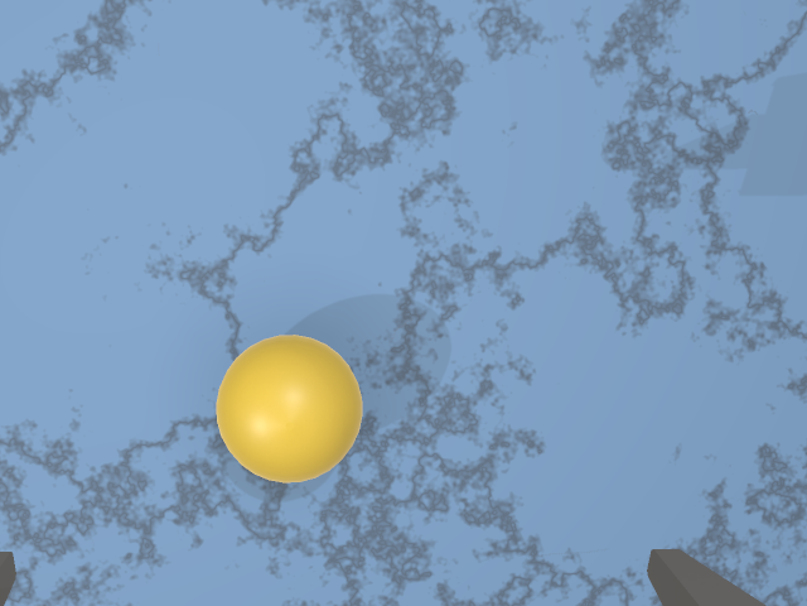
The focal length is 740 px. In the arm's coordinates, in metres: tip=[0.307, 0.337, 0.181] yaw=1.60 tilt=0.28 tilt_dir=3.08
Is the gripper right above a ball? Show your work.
Ball: pixel (289, 408)
Spot straight below the gripper: (309, 392)
Gap right in the image ≈ -0.007 m
Gap up in the image ≈ -0.005 m
Image right, in the arm's axes = (cos(yaw), sin(yaw)) = (cos(1.60), sin(1.60)) = (-0.029, 1.000)
Image up, in the arm's axes = (-sin(yaw), cos(yaw)) = (-1.000, -0.029)
Move = gap right * image right + gap up * image up = -0.007 * (-0.029, 1.000) + (-0.005) * (-1.000, -0.029) = (0.005, -0.007) m
Goal = tip + move = (0.307, 0.337) + (0.005, -0.007) = (0.312, 0.330) m
Length of the move = sqrt(0.005^2 + (-0.007)^2) = 0.009 m
Lined up (within 0.02 m)? 0.009 < 0.02, so yes
